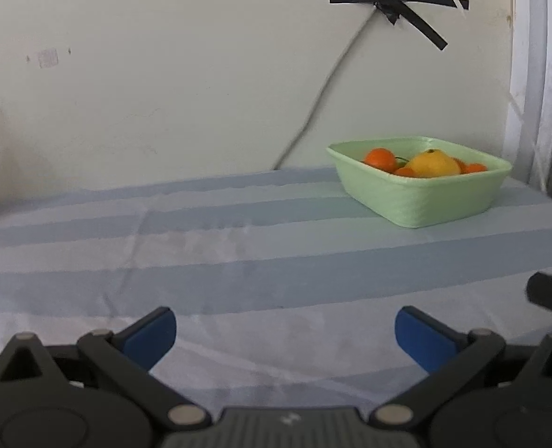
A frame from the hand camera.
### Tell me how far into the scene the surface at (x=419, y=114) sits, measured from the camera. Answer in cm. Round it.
50

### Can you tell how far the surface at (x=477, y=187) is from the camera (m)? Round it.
0.30

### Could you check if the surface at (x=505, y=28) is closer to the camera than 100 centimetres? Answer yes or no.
yes

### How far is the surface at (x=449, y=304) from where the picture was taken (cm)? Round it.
21

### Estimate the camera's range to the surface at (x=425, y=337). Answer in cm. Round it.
11

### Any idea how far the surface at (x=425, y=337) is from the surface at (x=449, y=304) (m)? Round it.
0.13

